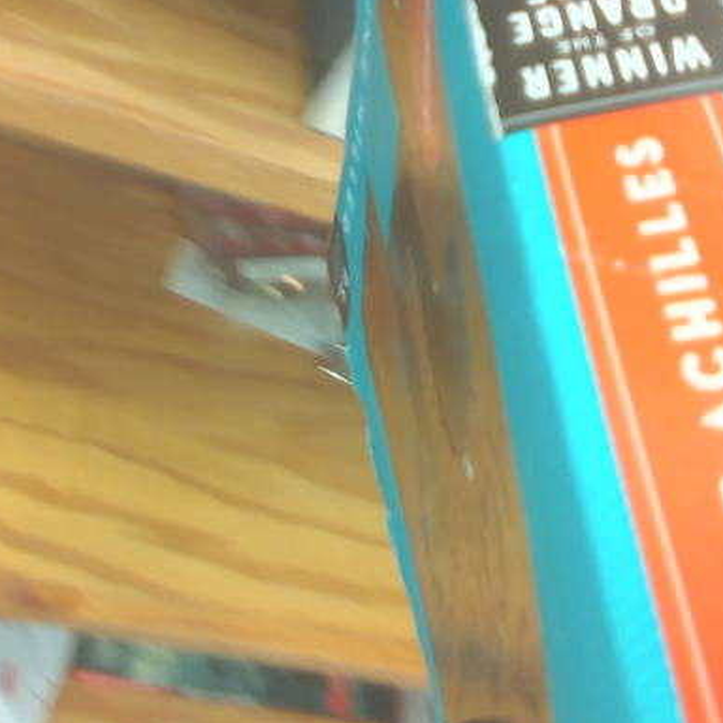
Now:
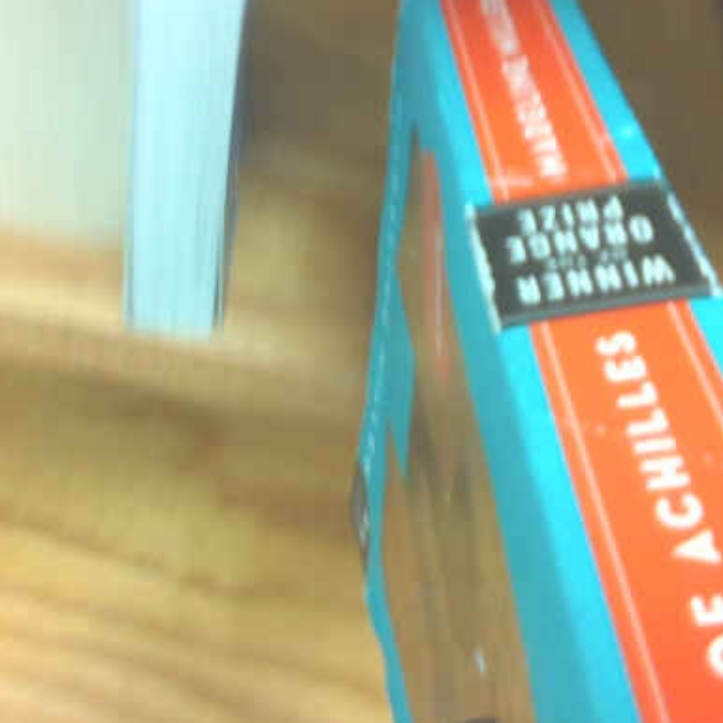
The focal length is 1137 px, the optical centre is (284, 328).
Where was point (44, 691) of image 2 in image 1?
out of view
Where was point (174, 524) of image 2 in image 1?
out of view
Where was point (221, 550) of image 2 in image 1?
out of view
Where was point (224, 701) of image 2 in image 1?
out of view
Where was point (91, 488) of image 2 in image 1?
out of view
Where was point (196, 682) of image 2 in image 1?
out of view
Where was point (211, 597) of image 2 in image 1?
out of view
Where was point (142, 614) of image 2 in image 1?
out of view
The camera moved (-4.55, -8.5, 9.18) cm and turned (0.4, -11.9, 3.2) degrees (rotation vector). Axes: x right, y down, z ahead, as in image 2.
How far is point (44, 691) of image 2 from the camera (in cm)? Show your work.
Match in image 1: out of view, so can't triangulate
Depth ≈ 59.2 cm
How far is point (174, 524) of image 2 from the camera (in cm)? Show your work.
Match in image 1: out of view, so can't triangulate
Depth ≈ 66.2 cm
